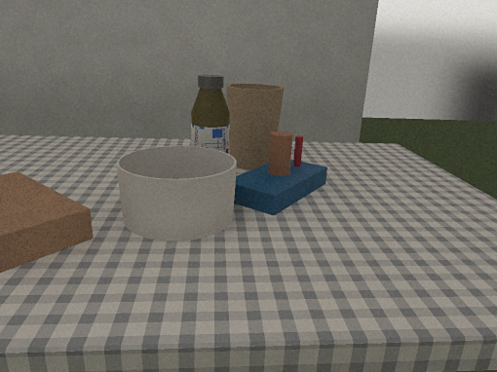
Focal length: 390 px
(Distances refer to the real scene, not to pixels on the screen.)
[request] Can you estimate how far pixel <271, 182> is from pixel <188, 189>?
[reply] 5.4 inches
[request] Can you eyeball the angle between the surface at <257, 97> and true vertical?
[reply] 4 deg
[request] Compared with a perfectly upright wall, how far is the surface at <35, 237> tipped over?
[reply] 0 deg
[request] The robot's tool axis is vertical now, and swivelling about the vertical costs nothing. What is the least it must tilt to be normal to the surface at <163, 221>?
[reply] 87 deg
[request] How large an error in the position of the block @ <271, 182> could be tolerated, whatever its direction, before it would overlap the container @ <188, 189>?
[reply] 0.3 inches
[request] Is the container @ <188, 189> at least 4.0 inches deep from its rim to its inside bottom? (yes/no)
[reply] no
